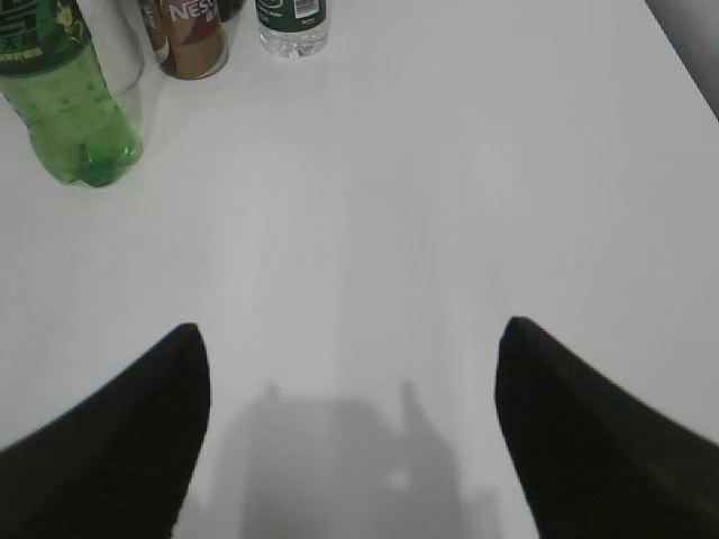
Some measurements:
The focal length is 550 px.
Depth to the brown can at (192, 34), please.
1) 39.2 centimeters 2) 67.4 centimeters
1) 39.2 centimeters
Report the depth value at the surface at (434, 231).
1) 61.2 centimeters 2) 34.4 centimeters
2) 34.4 centimeters
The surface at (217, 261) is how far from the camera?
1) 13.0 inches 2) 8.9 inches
1) 13.0 inches
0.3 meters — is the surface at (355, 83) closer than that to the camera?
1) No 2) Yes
1) No
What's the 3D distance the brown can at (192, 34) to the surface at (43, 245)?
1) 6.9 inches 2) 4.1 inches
1) 6.9 inches
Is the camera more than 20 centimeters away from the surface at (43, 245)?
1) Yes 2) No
1) Yes
